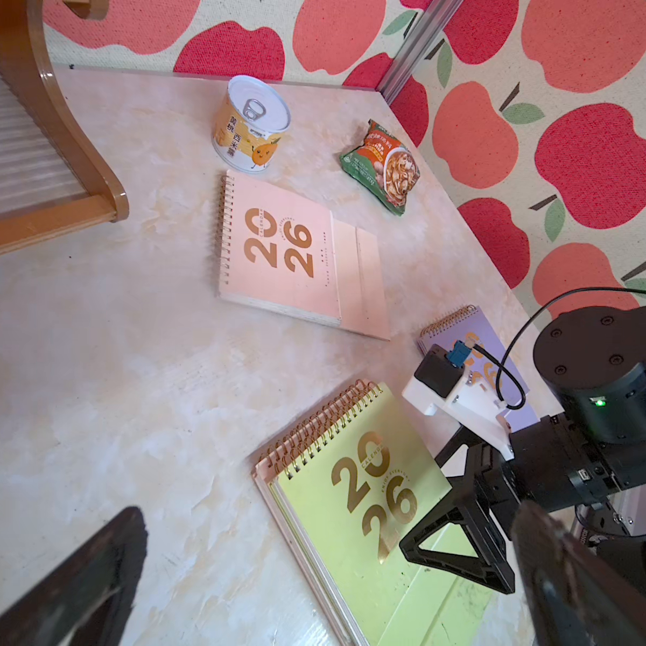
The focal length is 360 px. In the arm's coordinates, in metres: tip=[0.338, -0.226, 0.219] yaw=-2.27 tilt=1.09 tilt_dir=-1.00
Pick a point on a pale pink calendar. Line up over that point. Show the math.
Pale pink calendar: at (288, 252)
Going straight down, the gripper lands at: (175, 539)
Offset right in the image: about 0.064 m
Offset up in the image: about 0.256 m
Image right, in the arm's axes = (cos(yaw), sin(yaw)) = (cos(-2.27), sin(-2.27)) = (-0.644, -0.765)
Image up, in the arm's axes = (-sin(yaw), cos(yaw)) = (0.765, -0.644)
Move = offset right * image right + offset up * image up = 0.064 * (-0.644, -0.765) + 0.256 * (0.765, -0.644) = (0.155, -0.214) m
New position = tip + move = (0.338, -0.226) + (0.155, -0.214) = (0.493, -0.440) m
Length of the move = sqrt(0.155^2 + (-0.214)^2) = 0.264 m
Lined up already (within 0.02 m)? 0.264 >= 0.02, so no
